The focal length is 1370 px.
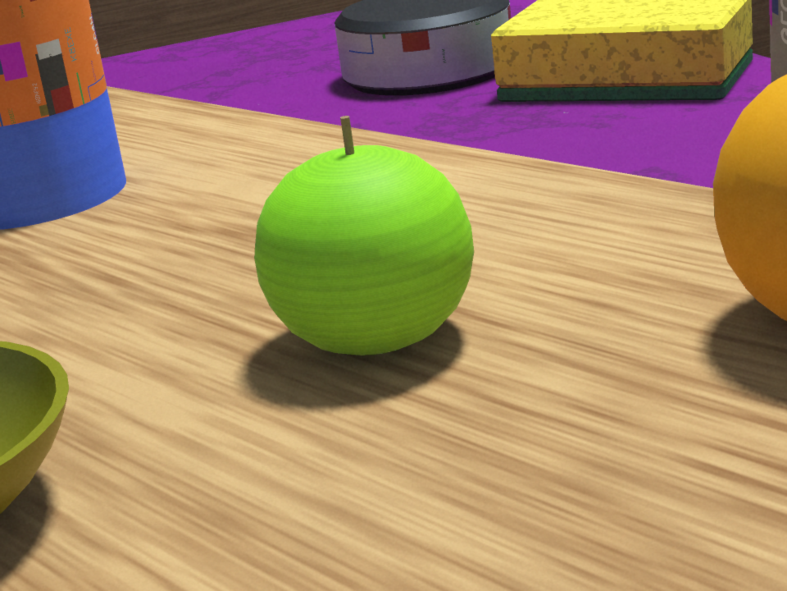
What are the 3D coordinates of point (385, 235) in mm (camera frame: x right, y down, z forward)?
(-2, -15, 350)

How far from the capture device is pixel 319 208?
35.4cm

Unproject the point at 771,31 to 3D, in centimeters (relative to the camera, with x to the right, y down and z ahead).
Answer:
(12.7, -8.9, 46.2)

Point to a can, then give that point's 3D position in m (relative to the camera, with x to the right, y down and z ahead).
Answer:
(418, 44), at (0.011, -0.114, 0.627)

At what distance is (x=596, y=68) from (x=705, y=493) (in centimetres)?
32.2

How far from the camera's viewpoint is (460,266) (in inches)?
14.37

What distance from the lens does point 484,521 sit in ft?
0.973

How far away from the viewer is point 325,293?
354mm

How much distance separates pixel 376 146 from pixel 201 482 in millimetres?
107

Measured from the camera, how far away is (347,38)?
2.119 feet

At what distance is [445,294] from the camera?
363mm

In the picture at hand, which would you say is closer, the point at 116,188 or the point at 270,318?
the point at 270,318

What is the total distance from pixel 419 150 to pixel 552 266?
14.6 centimetres

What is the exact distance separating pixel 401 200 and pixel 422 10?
31.0 centimetres

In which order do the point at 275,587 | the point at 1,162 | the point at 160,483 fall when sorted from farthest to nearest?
the point at 1,162, the point at 160,483, the point at 275,587

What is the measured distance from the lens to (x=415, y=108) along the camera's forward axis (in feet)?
2.029

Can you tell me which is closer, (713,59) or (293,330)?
(293,330)

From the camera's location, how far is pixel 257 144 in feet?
1.953
